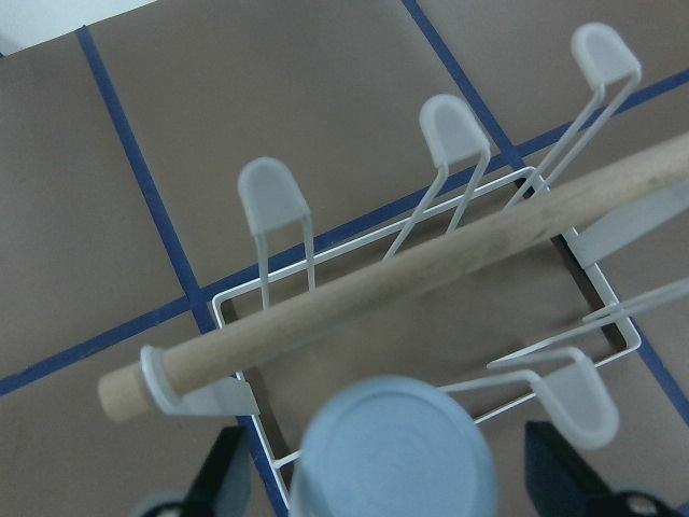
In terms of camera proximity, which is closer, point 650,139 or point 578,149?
point 578,149

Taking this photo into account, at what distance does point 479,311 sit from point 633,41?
24.8cm

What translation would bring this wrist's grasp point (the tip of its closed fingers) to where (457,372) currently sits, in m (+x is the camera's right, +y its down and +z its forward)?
(0.055, 0.011, 0.142)

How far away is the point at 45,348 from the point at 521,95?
36.1cm

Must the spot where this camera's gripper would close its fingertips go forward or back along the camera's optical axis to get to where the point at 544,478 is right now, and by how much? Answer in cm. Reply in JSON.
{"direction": "back", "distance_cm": 2.8}

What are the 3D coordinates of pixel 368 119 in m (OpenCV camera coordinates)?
(0.016, -0.099, 0.357)

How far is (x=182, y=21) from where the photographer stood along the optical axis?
0.383 meters

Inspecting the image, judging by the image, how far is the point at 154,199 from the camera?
33.8 centimetres

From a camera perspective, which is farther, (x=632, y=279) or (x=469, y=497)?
(x=632, y=279)

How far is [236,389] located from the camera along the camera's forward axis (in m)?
0.250

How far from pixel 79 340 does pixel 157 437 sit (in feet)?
0.258

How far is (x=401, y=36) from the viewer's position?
37.9 cm

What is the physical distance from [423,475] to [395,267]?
58 millimetres

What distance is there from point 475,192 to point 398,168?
0.054 meters

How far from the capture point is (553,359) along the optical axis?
304 mm

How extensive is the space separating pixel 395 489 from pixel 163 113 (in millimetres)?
311

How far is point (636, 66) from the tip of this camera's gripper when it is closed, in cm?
15.8

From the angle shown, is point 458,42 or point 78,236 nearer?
point 78,236

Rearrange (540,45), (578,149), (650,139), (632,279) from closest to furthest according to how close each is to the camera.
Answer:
(578,149)
(632,279)
(650,139)
(540,45)

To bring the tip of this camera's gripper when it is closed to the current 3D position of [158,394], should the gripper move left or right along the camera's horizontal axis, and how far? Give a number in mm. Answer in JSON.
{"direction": "left", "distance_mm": 61}

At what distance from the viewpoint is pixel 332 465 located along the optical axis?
0.389 feet

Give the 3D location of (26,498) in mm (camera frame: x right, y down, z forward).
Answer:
(-181, 136, 281)

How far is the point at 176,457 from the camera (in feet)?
0.945

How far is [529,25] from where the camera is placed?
38.2 centimetres

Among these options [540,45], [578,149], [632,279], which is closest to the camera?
[578,149]

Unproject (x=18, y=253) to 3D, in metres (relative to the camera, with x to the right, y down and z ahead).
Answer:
(-0.214, -0.003, 0.326)

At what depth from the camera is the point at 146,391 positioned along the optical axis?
13.2 centimetres
